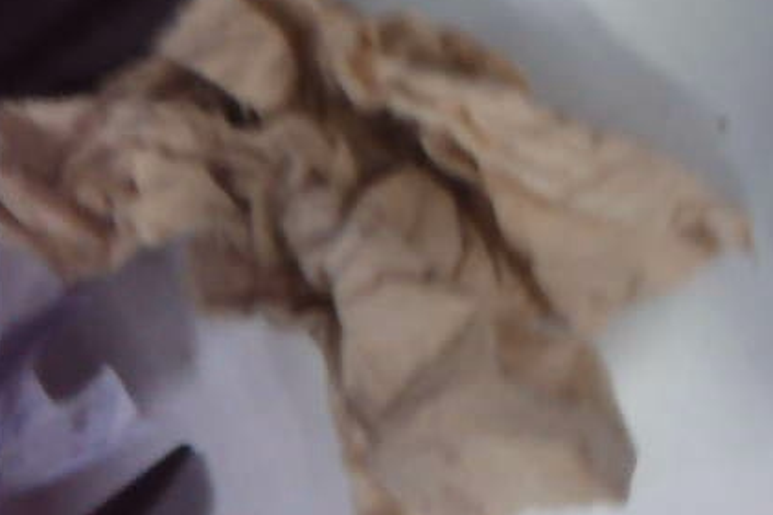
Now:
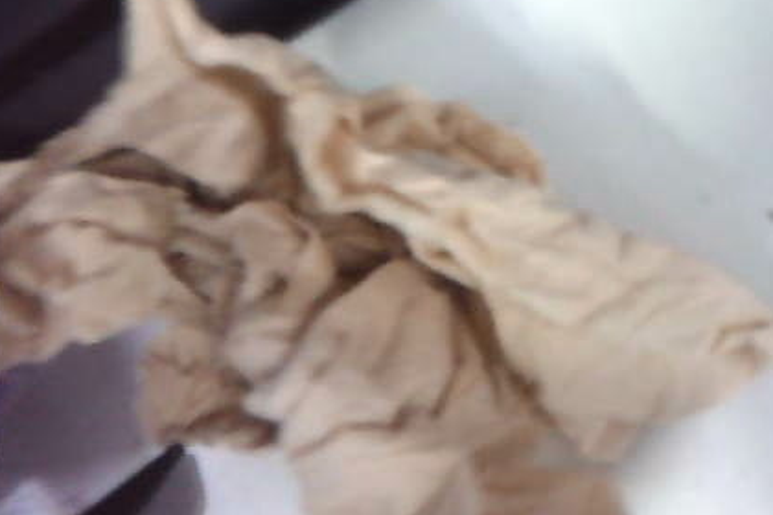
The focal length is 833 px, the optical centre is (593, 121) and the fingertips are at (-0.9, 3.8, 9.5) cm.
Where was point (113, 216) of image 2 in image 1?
[167, 138]
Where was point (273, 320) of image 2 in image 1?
[321, 198]
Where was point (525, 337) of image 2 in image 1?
[519, 215]
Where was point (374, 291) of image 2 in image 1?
[396, 184]
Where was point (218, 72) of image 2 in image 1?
[262, 1]
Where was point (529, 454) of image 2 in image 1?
[527, 323]
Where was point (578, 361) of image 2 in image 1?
[564, 237]
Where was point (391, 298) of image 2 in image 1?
[410, 190]
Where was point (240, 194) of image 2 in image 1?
[277, 111]
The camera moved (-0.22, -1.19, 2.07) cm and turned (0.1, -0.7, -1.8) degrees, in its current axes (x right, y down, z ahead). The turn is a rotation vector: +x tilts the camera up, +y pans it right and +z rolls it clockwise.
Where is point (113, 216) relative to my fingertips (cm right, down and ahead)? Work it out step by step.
In image 1: (167, 138)
Lens distortion: small
Corrected for the turn = (167, 138) rotated by (-0.1, 0.7, 1.8) degrees = (179, 126)
Parallax in y = 126 - 216 = -90 px
Pixels from centre = 126 - 121 = 5 px
Depth = (focal length × move down - pixels from centre × move ahead) / parallax = (833 × (-1.19) - 5 × 2.07) / (-90) = (-991.27 - 10.35) / (-90) = -1001.62 / (-90) = 11.1 cm
Right of the camera = (x - centre x) × depth / focal length = (113 - 593) × 11.1 / 833 = -6.4 cm
Down from the camera = (y - centre y) × depth / focal length = (216 - 121) × 11.1 / 833 = 1.3 cm
From the fingertips = (right, down, depth) - fingertips = (-6.4, 1.3, 11.1) - (-0.9, 3.8, 9.5) = (-5.5, -2.5, 1.6) cm
Would closing now pinch that exact spot? no
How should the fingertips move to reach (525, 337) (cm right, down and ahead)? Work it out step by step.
In image 1: (519, 215)
Lens distortion: small
Corrected for the turn = (519, 215) rotated by (-0.1, 0.7, 1.8) degrees = (526, 214)
Parallax in y = 214 - 337 = -123 px
Pixels from centre = 214 - 121 = 93 px
Depth = (focal length × move down - pixels from centre × move ahead) / parallax = (833 × (-1.19) - 93 × 2.07) / (-123) = (-991.27 - 192.51) / (-123) = -1183.78 / (-123) = 9.6 cm
Right of the camera = (x - centre x) × depth / focal length = (525 - 593) × 9.6 / 833 = -0.8 cm
Down from the camera = (y - centre y) × depth / focal length = (337 - 121) × 9.6 / 833 = 2.5 cm
From the fingertips = (right, down, depth) - fingertips = (-0.8, 2.5, 9.6) - (-0.9, 3.8, 9.5) = (0.1, -1.3, 0.1) cm
Would closing now pinch that exact spot? maybe
